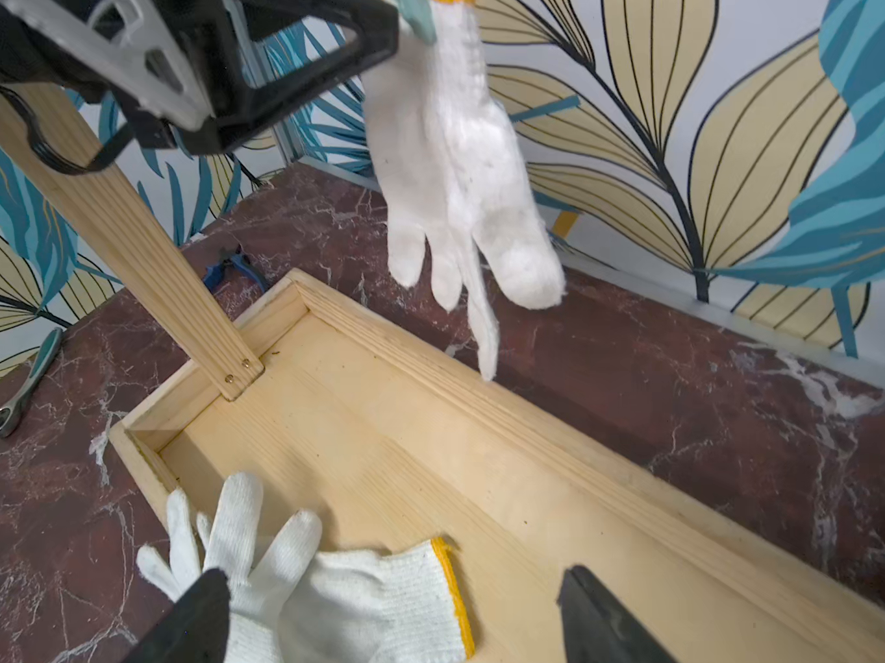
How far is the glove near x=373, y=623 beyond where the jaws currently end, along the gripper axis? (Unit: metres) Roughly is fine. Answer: 0.12 m
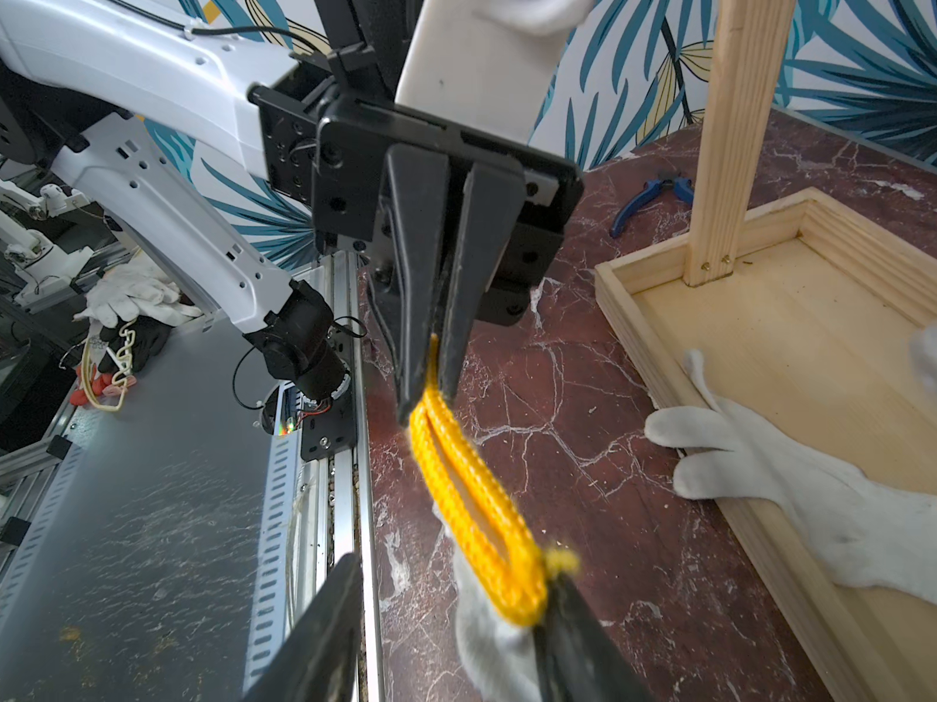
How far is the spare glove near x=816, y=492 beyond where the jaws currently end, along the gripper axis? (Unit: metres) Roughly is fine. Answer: 0.16 m
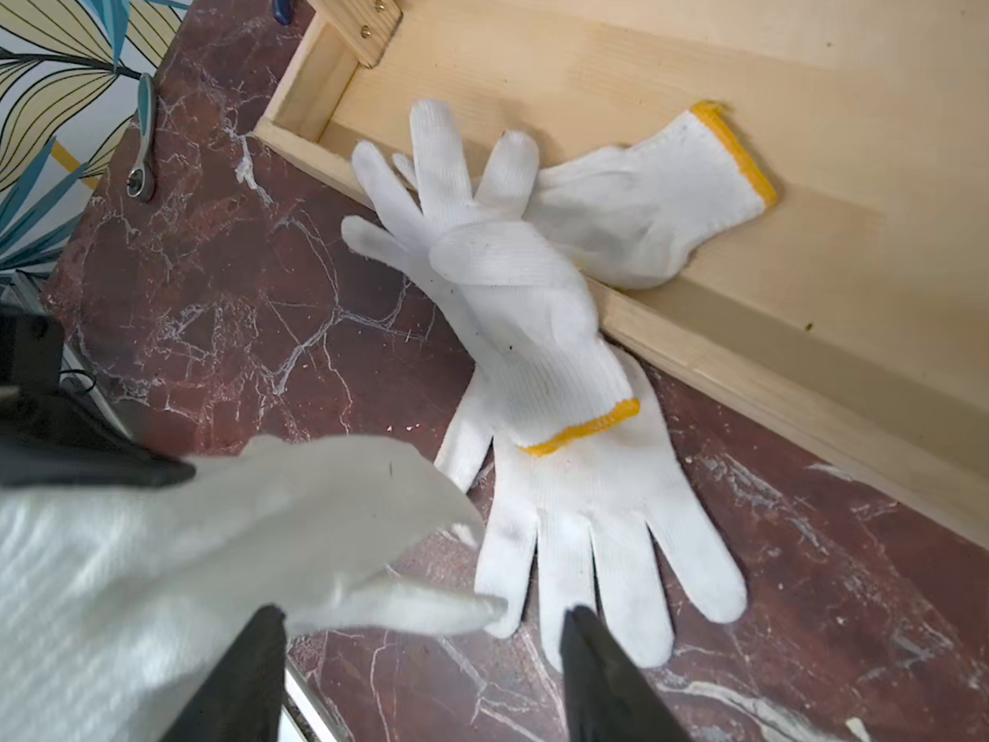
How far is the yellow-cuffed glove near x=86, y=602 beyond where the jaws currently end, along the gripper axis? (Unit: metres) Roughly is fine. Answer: 0.02 m
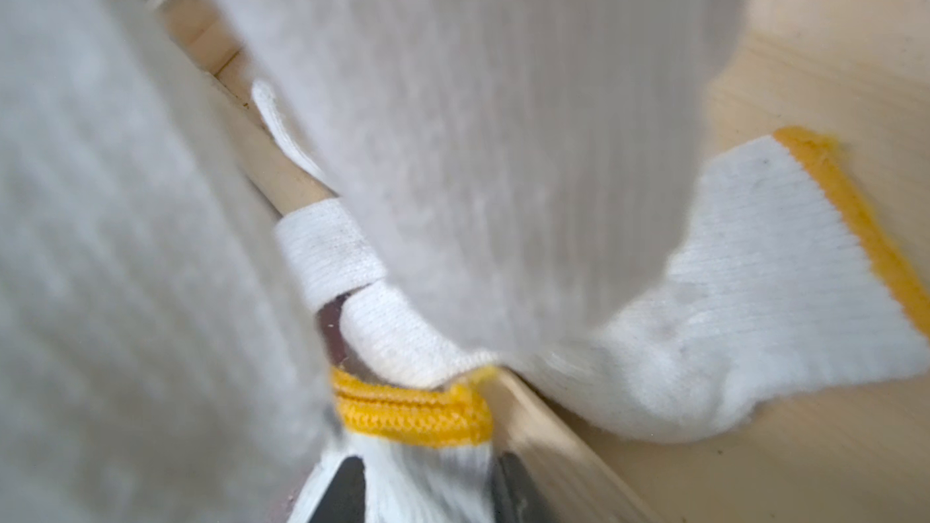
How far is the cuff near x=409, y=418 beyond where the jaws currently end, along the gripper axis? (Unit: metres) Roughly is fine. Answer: 0.01 m
